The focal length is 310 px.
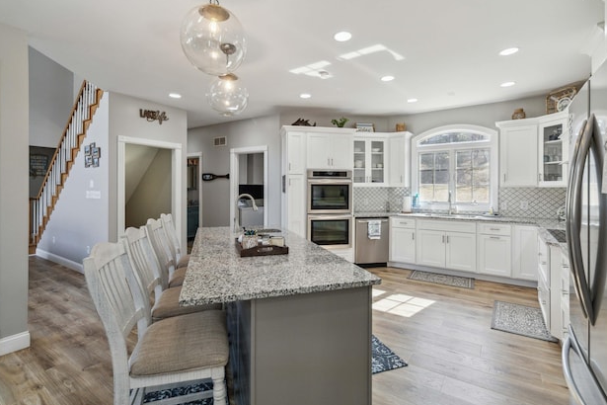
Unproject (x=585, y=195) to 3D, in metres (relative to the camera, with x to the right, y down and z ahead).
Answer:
(1.01, -0.03, 1.09)

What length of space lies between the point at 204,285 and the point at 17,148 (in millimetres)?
2483

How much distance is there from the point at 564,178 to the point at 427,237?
6.18 ft

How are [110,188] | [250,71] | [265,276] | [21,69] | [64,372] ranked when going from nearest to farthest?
[265,276]
[64,372]
[21,69]
[250,71]
[110,188]

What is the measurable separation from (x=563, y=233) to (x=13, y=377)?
4.62 m

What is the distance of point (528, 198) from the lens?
4547mm

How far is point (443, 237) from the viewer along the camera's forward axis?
471 centimetres

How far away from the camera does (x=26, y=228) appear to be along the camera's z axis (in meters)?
2.65

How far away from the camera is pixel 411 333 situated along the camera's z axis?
2.81m

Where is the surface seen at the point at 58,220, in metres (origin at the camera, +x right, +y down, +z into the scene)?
(-4.37, 0.33, 5.48)

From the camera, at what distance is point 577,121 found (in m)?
1.35

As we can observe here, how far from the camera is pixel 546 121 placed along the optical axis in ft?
13.5

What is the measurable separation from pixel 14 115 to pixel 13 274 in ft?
4.34

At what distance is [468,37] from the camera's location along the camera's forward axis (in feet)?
9.09

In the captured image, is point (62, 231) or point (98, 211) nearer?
point (98, 211)

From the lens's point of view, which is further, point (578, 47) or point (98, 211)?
point (98, 211)

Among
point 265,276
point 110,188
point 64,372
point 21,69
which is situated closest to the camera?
point 265,276

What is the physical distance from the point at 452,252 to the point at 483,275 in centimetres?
51

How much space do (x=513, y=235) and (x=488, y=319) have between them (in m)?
1.63

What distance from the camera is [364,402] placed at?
1.44 m

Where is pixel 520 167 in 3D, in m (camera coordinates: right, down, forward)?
(3.13, -0.50, 4.40)

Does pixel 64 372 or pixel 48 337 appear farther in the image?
pixel 48 337

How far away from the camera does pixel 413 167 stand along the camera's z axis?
18.2 feet
